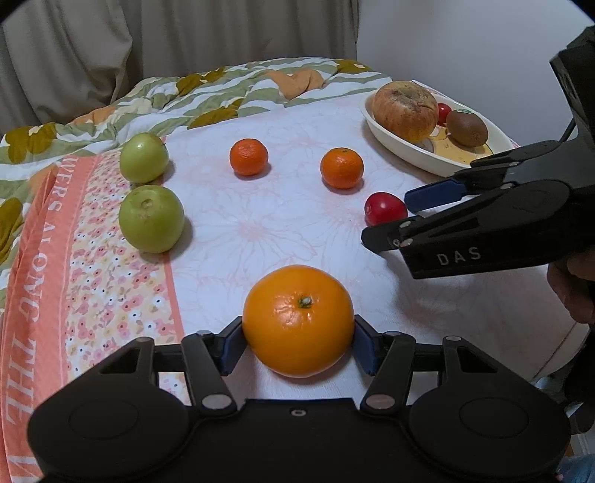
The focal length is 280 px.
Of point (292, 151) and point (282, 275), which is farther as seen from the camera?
point (292, 151)

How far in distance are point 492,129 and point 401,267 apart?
0.915 ft

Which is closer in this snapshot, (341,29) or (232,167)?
(232,167)

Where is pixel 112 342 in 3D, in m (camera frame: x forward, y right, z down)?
(0.160, -0.134, 0.059)

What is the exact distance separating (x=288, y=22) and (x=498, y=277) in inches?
60.81

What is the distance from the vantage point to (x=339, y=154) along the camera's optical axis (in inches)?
8.71

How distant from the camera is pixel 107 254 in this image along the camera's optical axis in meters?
0.205

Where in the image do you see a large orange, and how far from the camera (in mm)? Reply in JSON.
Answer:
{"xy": [298, 319], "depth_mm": 119}

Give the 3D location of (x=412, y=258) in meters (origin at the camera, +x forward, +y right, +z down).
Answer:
(0.122, 0.053, 0.000)

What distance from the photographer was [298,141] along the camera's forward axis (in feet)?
0.944

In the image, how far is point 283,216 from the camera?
0.223m

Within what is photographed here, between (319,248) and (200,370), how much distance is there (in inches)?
5.50

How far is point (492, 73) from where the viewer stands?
0.595 meters

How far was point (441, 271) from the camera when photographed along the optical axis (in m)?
0.112

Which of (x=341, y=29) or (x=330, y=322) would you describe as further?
(x=341, y=29)

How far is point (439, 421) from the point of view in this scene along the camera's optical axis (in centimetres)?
5.0

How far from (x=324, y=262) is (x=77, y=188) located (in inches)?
13.06

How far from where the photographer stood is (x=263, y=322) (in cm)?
12.2
